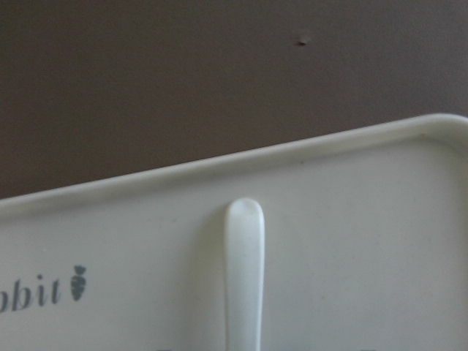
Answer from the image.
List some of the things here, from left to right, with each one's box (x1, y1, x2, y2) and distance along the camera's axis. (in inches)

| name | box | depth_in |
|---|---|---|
| white tray | [0, 115, 468, 351] | 6.0 |
| white plastic spoon | [224, 198, 265, 351] | 6.0 |

